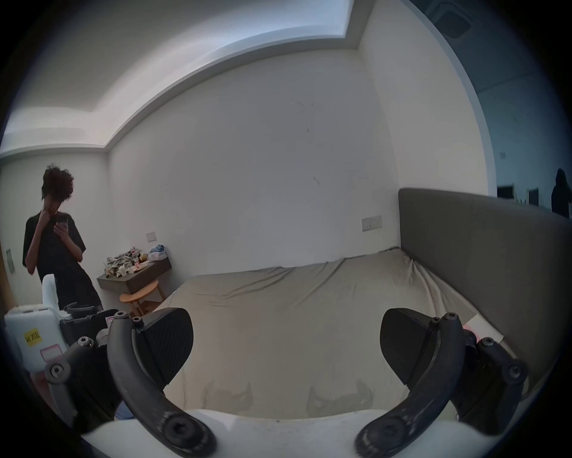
Input: distance from camera to the point at (167, 299), in meters? Answer in JSON.
Output: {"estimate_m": 1.12}
Input: What is the depth value of the point at (210, 199), in meters? Answer in JSON.
Output: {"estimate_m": 1.35}
Input: At what distance from the camera does the point at (163, 240) appear, in meters? Answer in JSON.
Output: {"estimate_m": 1.51}
Input: Is the point at (248, 247) at a shallower depth than the point at (349, 267)? Answer in JSON.
Output: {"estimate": false}
Input: The point at (248, 247) from the point at (167, 299), distance, in meters? Answer in JSON.
Output: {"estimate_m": 0.86}
Input: For this image, determine the depth of the point at (390, 238). (Unit: meters) Answer in JSON.
Output: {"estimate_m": 1.27}
